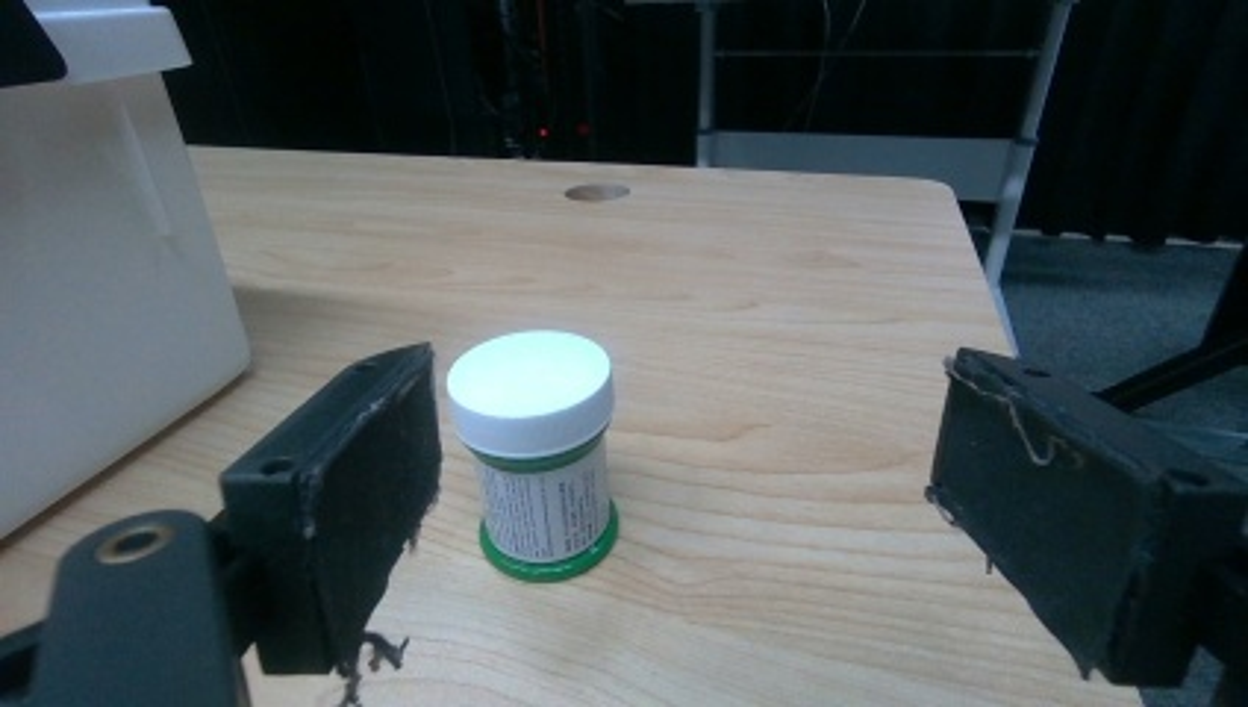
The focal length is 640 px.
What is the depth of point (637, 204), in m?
0.455
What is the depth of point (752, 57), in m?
1.890
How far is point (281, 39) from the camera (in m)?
1.948
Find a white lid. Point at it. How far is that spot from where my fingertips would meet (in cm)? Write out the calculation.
Where the fingertips would meet: at (673, 390), depth ≈ 11.2 cm
White lid: at (531, 378), depth ≈ 15.6 cm
Ahead = object depth − fingertip depth = 15.6 − 11.2 = 4.4 cm
Right of the fingertips ≈ -3.1 cm
Down from the fingertips ≈ 0.0 cm
Straight-line distance = √(ahead² + right² + down²) = √(4.4² + (-3.1)² + 0.0²) = 5.4 cm
